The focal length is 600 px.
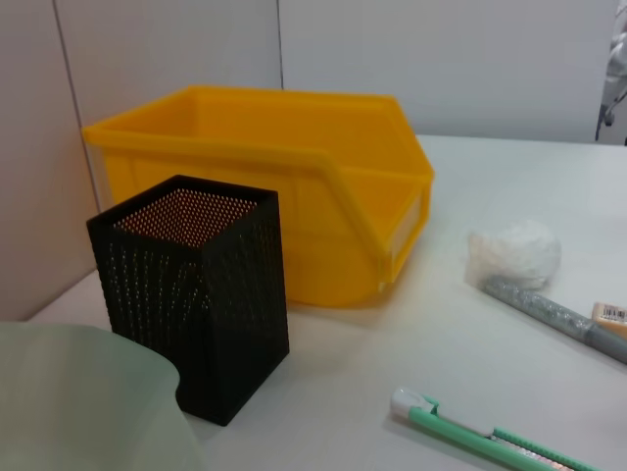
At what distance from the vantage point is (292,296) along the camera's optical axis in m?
0.414

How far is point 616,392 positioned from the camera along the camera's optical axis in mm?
327

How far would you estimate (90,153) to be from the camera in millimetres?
457

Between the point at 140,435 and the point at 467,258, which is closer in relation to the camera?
the point at 140,435

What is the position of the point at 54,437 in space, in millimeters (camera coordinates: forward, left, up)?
(308, 129, -102)

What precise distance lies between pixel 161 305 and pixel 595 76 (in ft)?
2.051

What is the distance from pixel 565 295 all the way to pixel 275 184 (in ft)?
0.703

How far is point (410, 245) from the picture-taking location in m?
0.425

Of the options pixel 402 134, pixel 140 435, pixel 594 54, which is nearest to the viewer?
pixel 140 435

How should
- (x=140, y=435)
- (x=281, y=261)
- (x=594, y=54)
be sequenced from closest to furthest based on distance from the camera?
(x=140, y=435)
(x=281, y=261)
(x=594, y=54)

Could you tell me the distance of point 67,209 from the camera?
44.3 centimetres

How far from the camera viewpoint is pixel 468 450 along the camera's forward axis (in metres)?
0.294

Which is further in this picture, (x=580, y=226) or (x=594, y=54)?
(x=594, y=54)

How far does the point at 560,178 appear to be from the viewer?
607mm

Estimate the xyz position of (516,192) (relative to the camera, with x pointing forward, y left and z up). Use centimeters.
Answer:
(57.8, -20.2, 4.3)

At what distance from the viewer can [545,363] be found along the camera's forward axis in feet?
1.153

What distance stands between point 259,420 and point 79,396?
0.092 metres

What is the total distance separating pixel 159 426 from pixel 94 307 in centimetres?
16.3

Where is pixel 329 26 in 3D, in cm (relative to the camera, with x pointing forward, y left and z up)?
(77.3, -2.9, 27.1)

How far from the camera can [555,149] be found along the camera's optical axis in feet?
2.241

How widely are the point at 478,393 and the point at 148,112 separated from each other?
30.8 centimetres

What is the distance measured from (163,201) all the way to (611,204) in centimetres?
41.1
